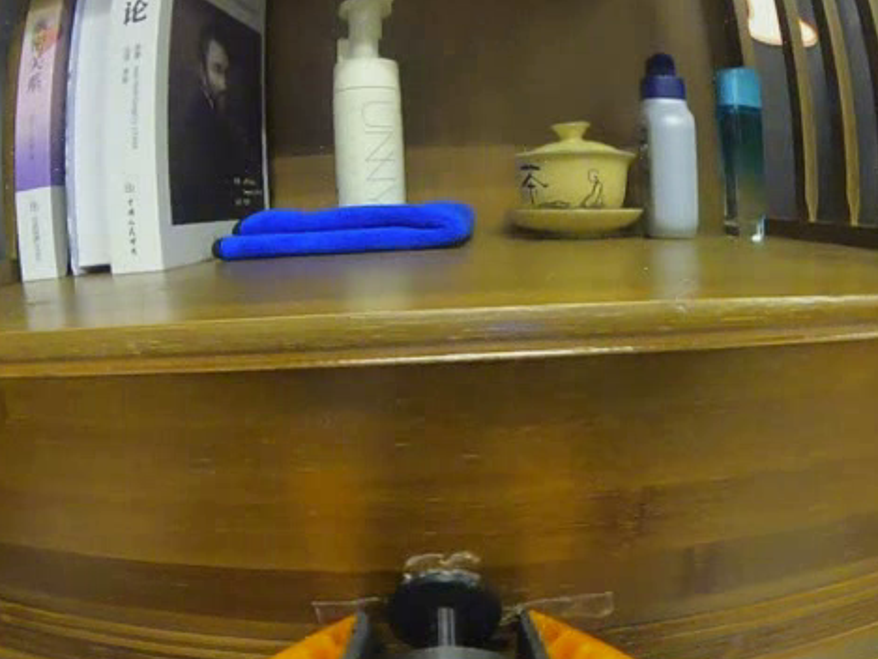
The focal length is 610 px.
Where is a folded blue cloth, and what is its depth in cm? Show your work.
Position in the image: (345, 229)
Edges: (222, 237), (475, 222)
Size in the image = √((475 - 222)² + (237 - 222)²) = 253 px
Real size ≈ 13.7 cm
Distance = focal length × real size / size in the image = 610 × 13.7 / 253 = 33.0 cm
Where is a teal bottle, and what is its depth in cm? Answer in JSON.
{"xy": [740, 143], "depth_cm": 36.6}
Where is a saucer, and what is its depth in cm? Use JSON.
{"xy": [579, 225], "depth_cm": 34.5}
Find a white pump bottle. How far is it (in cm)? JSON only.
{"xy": [369, 105], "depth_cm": 34.1}
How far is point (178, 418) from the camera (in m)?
0.12
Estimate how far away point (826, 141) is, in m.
0.33
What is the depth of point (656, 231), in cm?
36.1
